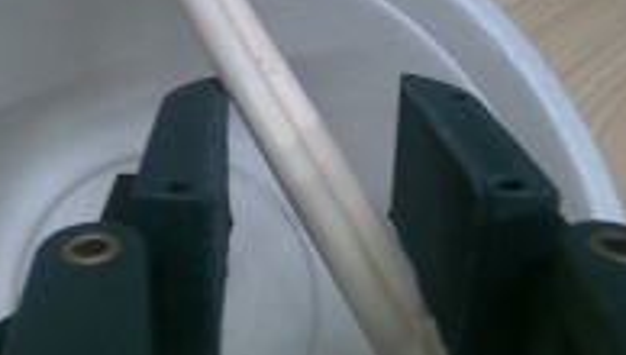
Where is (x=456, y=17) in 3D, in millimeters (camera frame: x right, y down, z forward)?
(24, -28, 121)

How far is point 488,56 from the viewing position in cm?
12.2

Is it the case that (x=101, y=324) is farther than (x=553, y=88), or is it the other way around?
(x=553, y=88)

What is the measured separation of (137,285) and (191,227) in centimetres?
1.1

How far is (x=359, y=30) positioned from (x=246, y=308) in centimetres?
5.8

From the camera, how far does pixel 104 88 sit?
0.138 m

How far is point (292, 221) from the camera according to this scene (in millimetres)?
149

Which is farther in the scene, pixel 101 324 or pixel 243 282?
pixel 243 282

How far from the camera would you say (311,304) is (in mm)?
145

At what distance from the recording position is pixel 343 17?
5.02 inches

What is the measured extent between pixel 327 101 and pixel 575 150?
0.137 feet

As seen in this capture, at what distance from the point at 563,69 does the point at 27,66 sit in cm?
13.2

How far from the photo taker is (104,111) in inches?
5.55

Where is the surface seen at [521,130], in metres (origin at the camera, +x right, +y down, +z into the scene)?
(0.035, -0.008, 0.123)

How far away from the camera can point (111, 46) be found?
5.15 inches

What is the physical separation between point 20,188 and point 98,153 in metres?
0.017

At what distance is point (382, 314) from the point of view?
0.088 meters

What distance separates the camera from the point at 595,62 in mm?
189

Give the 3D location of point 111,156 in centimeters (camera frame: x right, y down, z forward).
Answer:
(-4.1, -0.4, 14.1)

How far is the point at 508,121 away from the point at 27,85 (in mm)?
86
